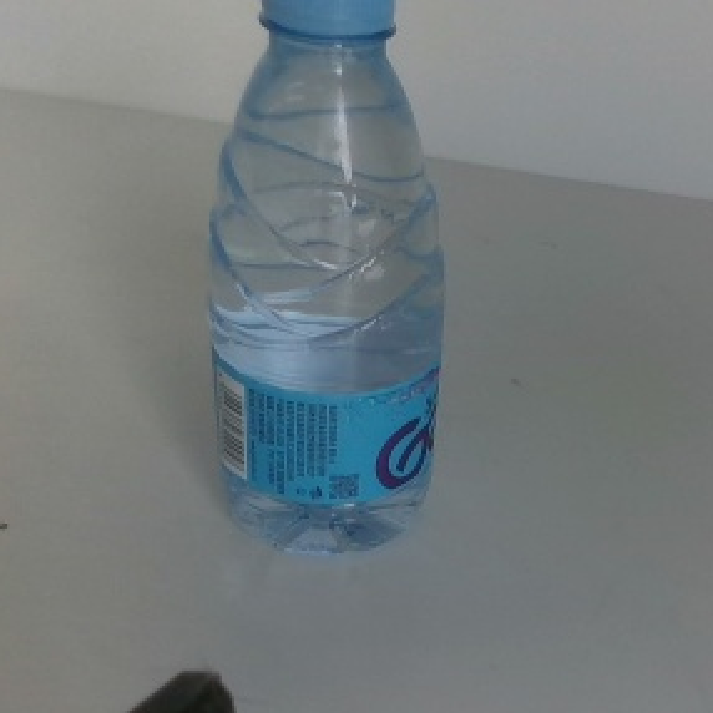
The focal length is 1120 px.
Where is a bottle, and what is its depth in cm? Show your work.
Location: (325, 297)
Edge pixels: (213, 275), (442, 275)
Apparent span = 442 - 213 = 229 px
Physical span: about 6.3 cm
Distance from the camera = focal length * physical span / apparent span = 1120 * 6.3 / 229 = 30.8 cm
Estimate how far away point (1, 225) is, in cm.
50.3
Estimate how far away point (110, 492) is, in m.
0.359
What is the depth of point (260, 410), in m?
0.315
